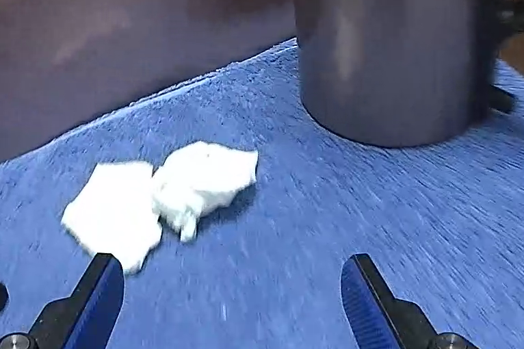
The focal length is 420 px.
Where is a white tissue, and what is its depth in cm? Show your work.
Location: (199, 179)
Opposite edges: (160, 215), (233, 149)
Apparent size = √((233 − 160)² + (215 − 149)²) = 98 px
True size ≈ 6.3 cm
Distance = focal length × true size ÷ apparent size = 420 × 6.3 ÷ 98 = 27.0 cm
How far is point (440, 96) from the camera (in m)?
0.242
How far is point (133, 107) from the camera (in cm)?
36.9
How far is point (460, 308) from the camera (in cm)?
17.8
